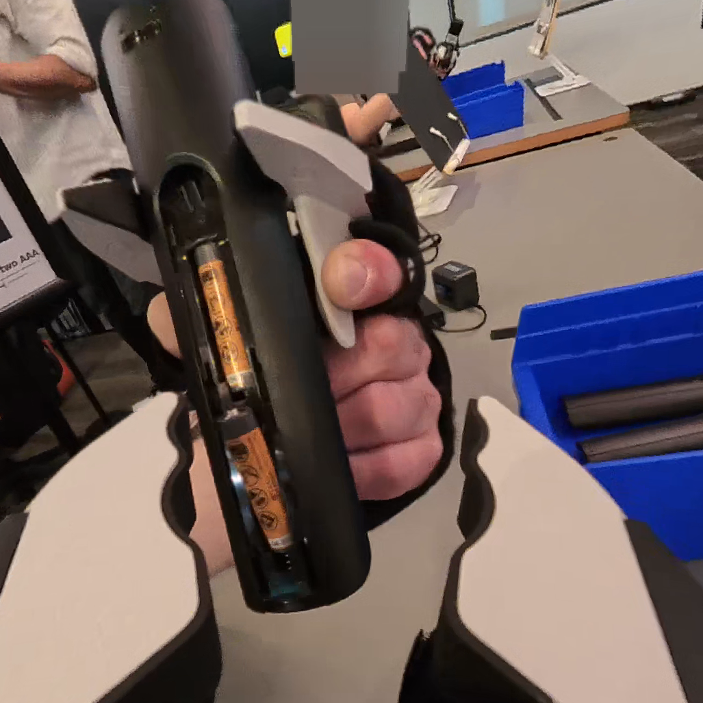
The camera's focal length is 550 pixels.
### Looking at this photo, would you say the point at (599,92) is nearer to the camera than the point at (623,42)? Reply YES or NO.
YES

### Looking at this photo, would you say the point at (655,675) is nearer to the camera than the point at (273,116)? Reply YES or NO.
YES

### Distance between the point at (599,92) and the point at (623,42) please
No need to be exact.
125 in

